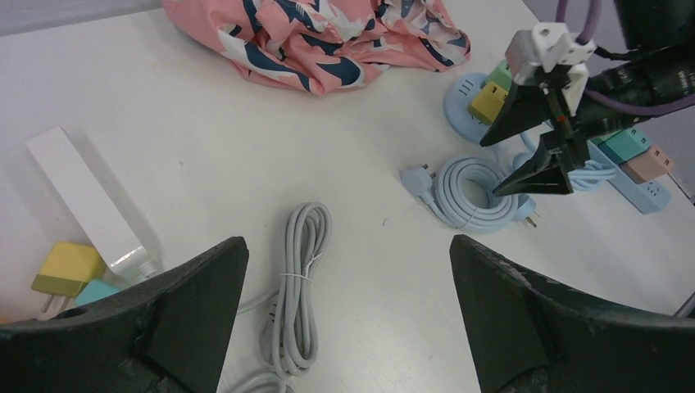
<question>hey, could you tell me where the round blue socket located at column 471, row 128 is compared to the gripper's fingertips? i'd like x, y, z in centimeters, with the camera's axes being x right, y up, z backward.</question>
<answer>(16.8, 11.5, -34.6)</answer>
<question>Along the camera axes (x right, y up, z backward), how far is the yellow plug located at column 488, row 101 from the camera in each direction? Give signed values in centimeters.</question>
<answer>(17.8, 12.6, -46.4)</answer>
